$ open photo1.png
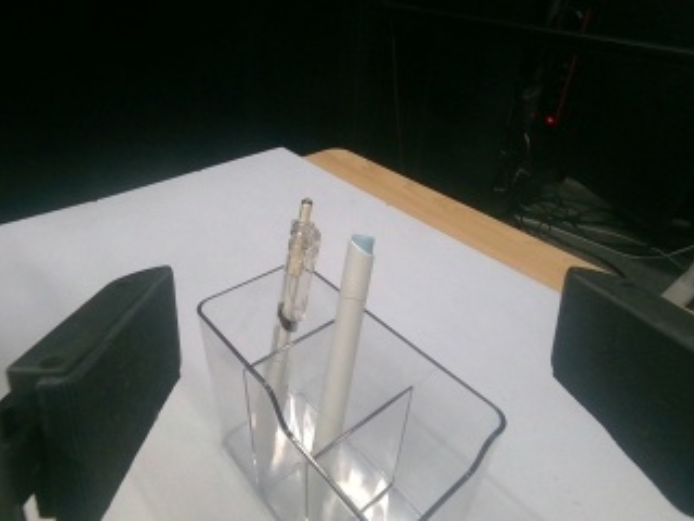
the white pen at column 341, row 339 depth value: 20.9 cm
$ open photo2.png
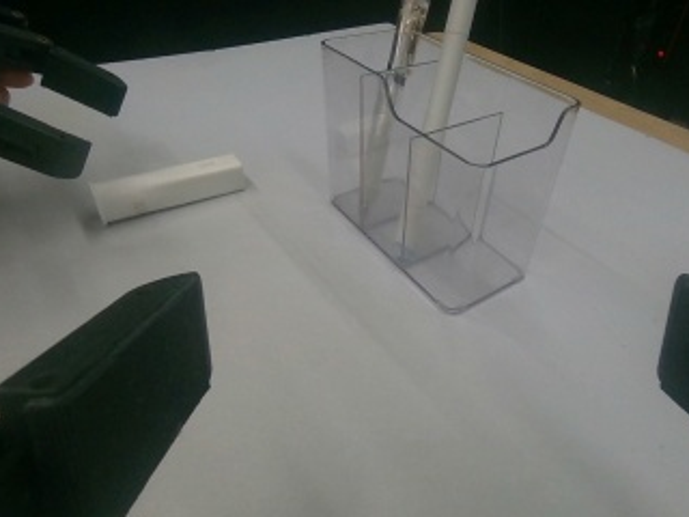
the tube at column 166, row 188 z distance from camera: 29.8 cm
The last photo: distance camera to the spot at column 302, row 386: 20.7 cm
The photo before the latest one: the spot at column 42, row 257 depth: 40.0 cm
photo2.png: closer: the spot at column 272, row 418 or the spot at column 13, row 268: The spot at column 272, row 418
